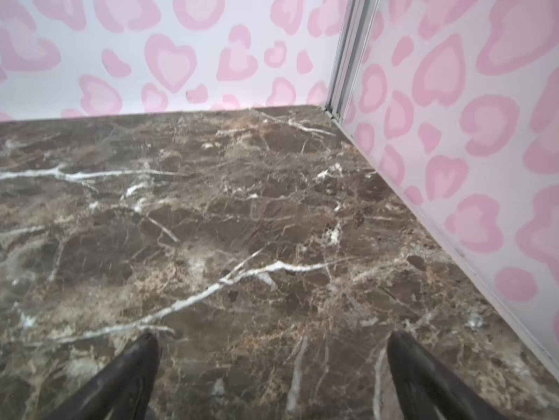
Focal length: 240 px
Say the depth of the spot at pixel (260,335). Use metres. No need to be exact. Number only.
0.17
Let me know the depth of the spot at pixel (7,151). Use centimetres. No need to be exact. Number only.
27
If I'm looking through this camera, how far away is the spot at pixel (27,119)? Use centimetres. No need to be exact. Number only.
33
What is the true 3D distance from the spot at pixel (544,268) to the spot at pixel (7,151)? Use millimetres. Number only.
592
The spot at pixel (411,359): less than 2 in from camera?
No.
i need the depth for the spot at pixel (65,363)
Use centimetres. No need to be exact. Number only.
14
